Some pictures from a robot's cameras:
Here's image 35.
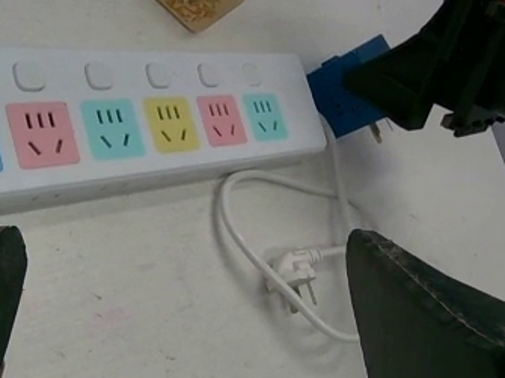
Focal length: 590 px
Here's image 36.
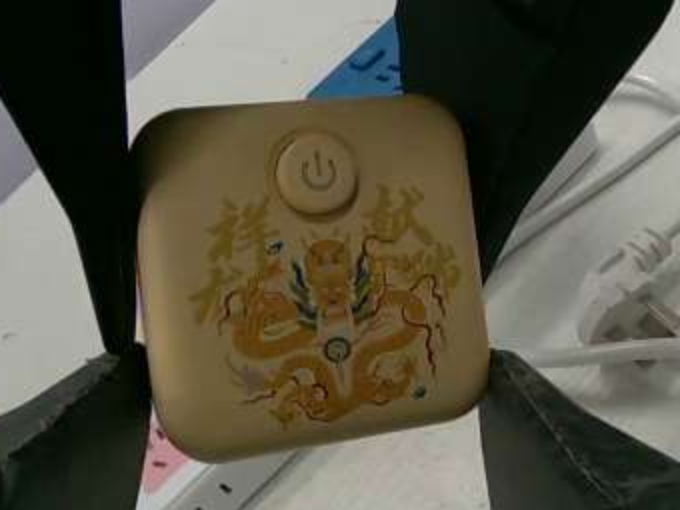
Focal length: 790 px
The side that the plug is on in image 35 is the right.
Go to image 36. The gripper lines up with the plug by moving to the right.
